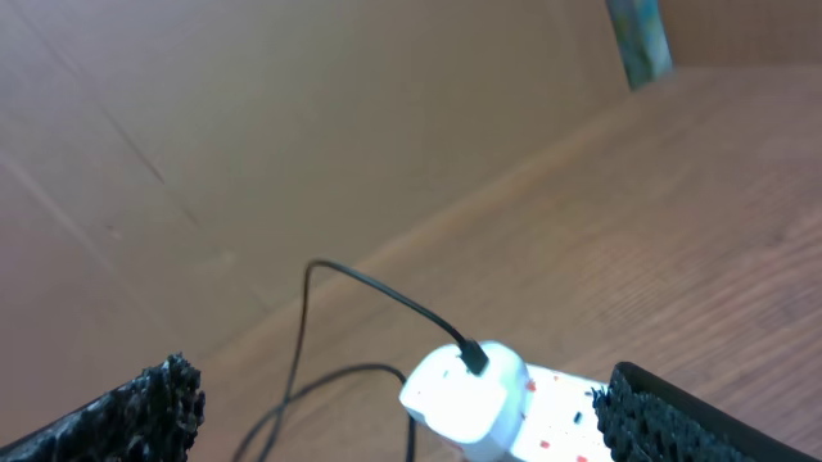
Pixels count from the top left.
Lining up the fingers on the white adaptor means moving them 6 cm to the right and 13 cm down.
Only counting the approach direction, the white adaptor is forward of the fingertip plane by 11 cm.
